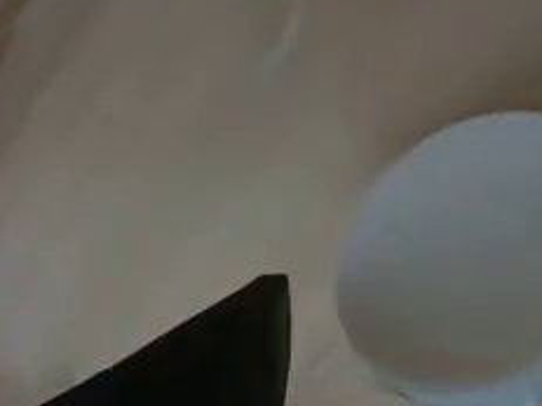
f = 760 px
farthest of pixel (245,43) and pixel (226,188):
pixel (226,188)
camera depth of pixel (360,217) (millimeters):
112
range pixel (245,43) to pixel (332,233) (millimeters):
45
how much farther pixel (332,233) is than pixel (233,26) (millimeters):
34
pixel (353,371) distance from lens (millimeters):
182
